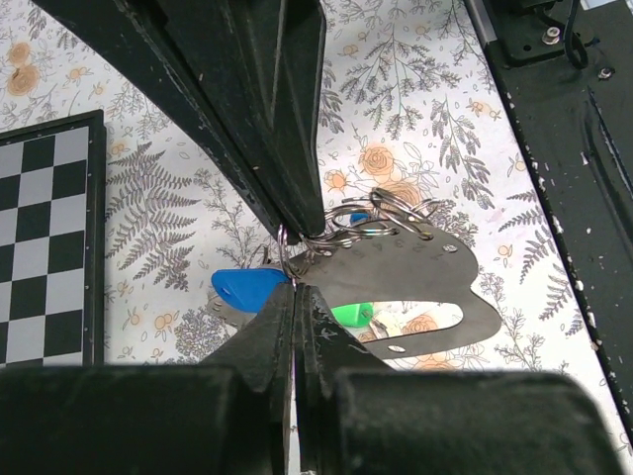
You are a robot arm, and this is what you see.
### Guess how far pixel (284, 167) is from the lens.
12.1 cm

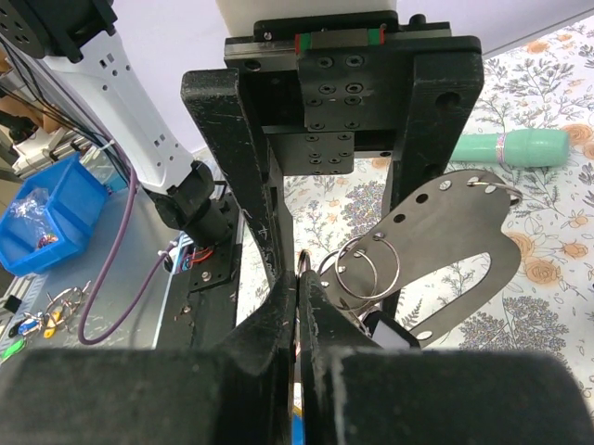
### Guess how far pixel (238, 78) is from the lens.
13.5 cm

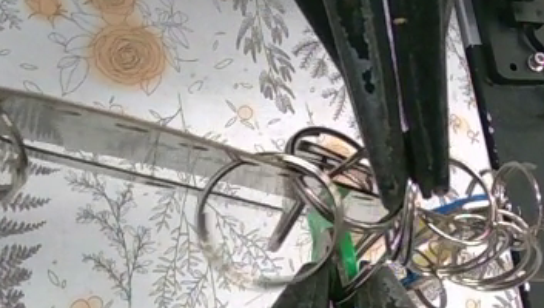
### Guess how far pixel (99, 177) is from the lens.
38.6 cm

